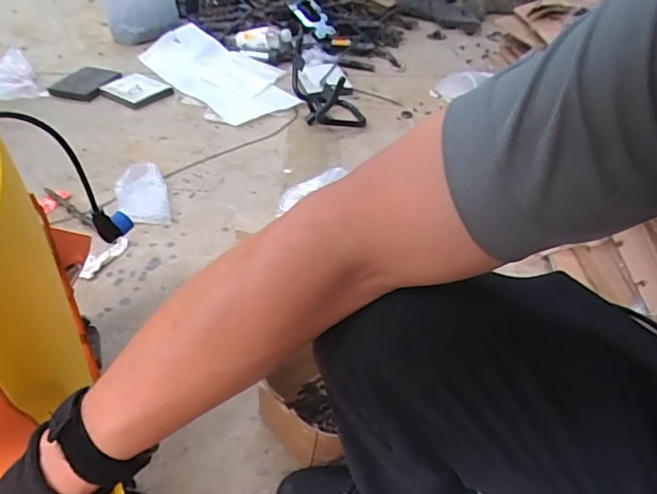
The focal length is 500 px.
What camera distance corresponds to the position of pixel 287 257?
268 millimetres

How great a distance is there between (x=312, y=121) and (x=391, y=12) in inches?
37.26

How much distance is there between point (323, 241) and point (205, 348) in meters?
0.092

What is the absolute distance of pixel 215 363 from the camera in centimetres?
28.4

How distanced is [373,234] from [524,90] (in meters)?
0.101

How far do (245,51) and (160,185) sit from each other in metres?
0.867

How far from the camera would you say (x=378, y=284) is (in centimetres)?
29.3

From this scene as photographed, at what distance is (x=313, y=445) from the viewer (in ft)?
2.197

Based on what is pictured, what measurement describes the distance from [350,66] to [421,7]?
0.642m

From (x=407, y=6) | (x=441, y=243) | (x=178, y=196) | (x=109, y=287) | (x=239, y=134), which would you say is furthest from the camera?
(x=407, y=6)

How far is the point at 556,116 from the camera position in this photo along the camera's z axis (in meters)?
0.227

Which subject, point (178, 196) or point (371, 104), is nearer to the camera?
point (178, 196)

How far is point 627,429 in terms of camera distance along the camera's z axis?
32.7 cm

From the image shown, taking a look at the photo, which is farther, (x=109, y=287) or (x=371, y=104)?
(x=371, y=104)

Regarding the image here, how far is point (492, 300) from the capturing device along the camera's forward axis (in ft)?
1.049

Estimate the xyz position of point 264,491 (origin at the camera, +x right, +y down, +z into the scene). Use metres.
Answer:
(-0.091, 0.346, 0.707)

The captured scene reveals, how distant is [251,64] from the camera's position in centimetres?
187.4

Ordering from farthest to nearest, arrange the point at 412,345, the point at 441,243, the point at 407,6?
the point at 407,6 → the point at 412,345 → the point at 441,243

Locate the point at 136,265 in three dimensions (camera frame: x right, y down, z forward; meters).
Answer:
(-0.409, 0.039, 1.066)

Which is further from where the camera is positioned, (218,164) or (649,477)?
(218,164)

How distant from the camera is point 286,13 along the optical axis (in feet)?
6.181

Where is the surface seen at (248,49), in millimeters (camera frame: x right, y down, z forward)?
(-303, -746, 1889)

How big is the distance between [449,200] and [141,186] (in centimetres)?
117.7
